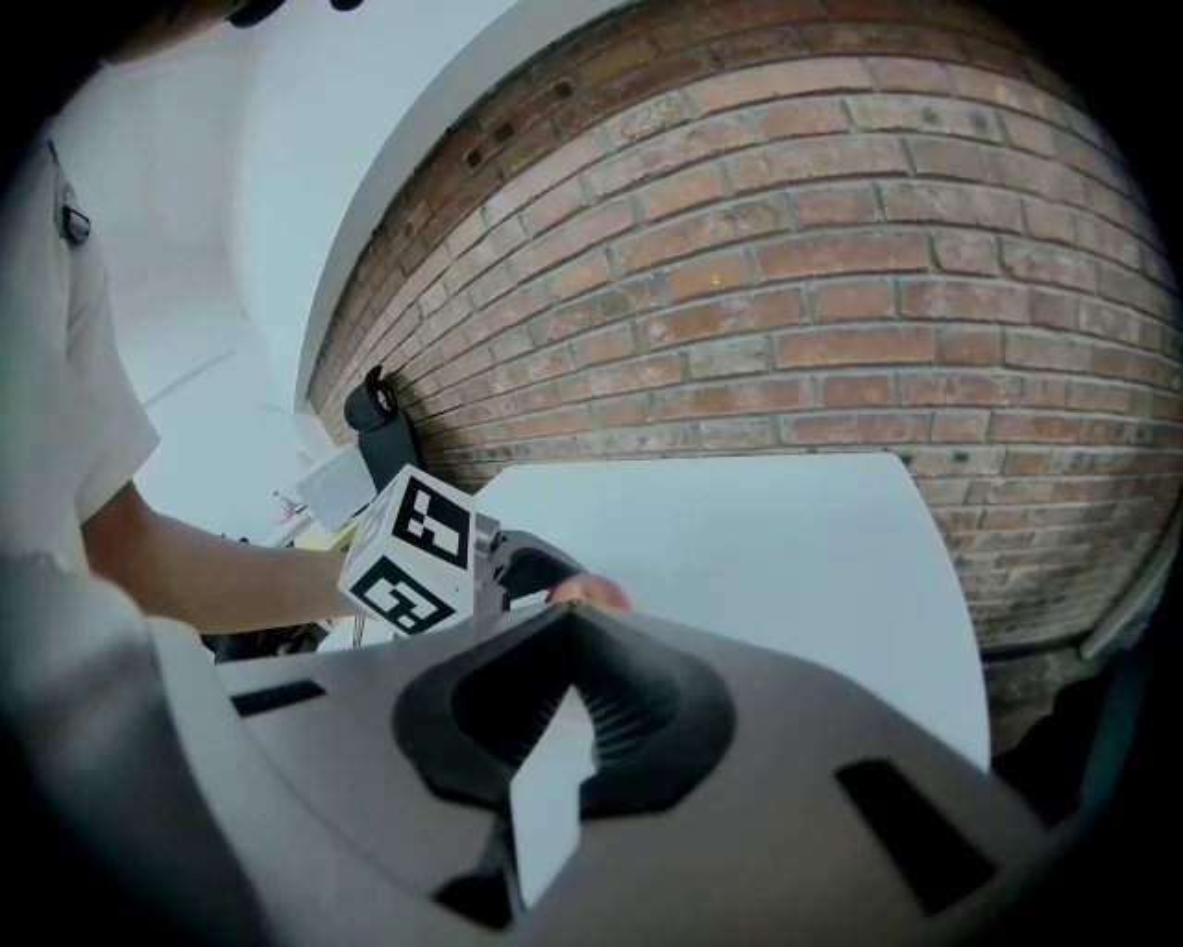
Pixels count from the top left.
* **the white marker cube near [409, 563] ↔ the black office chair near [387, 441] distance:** 80 centimetres.
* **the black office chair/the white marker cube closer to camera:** The white marker cube.
